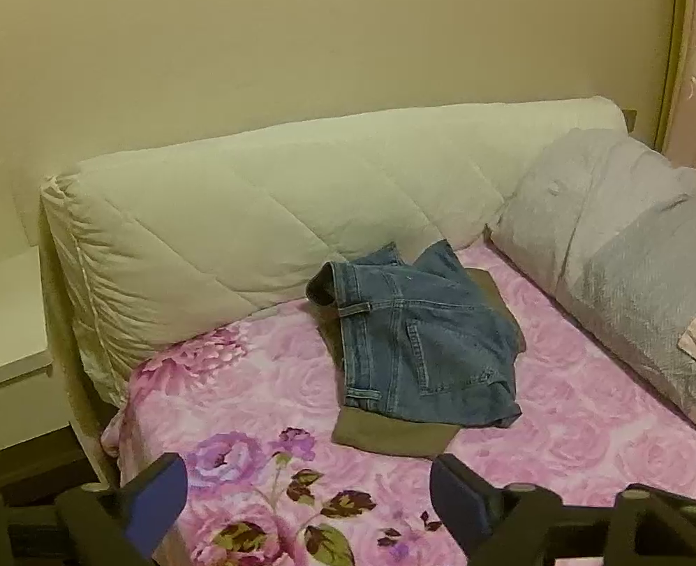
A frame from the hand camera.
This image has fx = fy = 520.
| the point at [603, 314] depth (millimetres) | 826 |
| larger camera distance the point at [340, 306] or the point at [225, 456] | point at [340, 306] |
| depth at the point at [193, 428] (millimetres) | 675 |
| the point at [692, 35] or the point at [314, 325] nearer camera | point at [314, 325] |
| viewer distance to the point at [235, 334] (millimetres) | 850 |
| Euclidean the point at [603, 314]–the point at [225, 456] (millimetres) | 653 |
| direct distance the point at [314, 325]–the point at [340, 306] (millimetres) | 99 |
